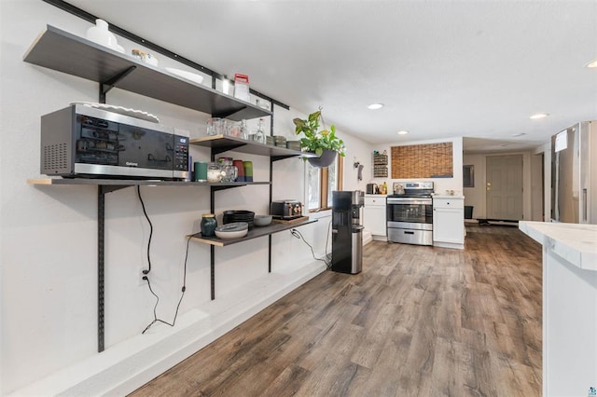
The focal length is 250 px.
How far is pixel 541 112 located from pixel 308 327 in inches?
149

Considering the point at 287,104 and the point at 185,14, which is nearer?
the point at 185,14

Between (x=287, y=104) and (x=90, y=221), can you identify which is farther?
(x=287, y=104)

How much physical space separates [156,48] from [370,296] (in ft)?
9.03

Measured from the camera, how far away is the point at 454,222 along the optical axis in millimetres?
4449

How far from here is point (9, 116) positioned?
1151mm

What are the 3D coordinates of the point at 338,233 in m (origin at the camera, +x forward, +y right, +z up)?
(3.35, 0.53, -0.46)

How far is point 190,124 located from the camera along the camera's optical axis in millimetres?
1896

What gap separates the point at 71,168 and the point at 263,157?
1680mm

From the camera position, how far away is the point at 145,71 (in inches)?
51.7

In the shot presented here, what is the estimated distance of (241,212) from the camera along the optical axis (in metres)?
2.16

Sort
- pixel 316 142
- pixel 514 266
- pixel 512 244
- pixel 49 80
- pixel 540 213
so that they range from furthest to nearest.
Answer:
pixel 540 213 → pixel 512 244 → pixel 514 266 → pixel 316 142 → pixel 49 80

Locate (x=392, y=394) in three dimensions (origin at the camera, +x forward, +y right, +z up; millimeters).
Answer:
(1362, 506, -1059)

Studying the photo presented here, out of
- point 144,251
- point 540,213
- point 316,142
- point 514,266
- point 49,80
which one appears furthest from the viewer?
point 540,213

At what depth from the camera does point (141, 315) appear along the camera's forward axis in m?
1.63

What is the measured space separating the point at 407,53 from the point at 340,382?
2.16 meters

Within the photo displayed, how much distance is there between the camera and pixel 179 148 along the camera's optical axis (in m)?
1.42

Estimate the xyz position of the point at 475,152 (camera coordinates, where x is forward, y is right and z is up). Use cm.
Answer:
(688, 481, 126)

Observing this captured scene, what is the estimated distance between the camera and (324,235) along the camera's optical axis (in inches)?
152

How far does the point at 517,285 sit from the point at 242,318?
3005 mm

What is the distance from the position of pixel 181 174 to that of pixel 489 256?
464cm

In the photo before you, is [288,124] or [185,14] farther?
[288,124]

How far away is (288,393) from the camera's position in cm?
137
